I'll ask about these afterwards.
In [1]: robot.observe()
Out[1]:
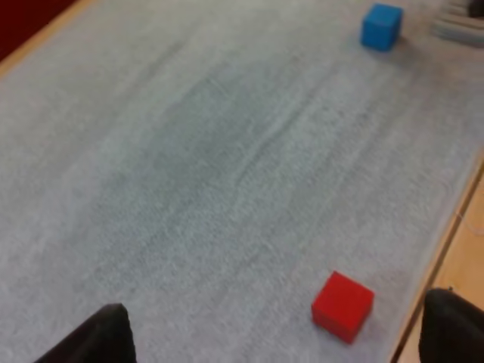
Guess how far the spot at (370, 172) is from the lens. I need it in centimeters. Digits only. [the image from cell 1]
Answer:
50.2
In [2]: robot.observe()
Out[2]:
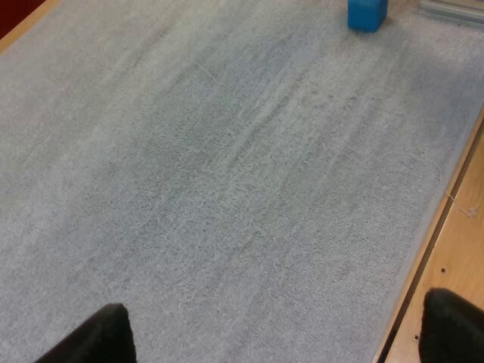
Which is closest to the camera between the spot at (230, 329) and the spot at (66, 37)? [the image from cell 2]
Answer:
spot at (230, 329)
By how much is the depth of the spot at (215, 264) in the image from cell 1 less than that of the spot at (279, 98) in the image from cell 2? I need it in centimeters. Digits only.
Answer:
10.3
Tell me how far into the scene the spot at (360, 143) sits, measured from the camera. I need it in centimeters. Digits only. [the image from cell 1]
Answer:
52.7
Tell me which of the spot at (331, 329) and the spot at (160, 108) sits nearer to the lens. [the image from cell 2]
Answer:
spot at (331, 329)
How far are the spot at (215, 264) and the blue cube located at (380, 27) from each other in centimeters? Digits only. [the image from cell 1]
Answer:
36.6
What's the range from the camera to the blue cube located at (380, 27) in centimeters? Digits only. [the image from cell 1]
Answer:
58.8
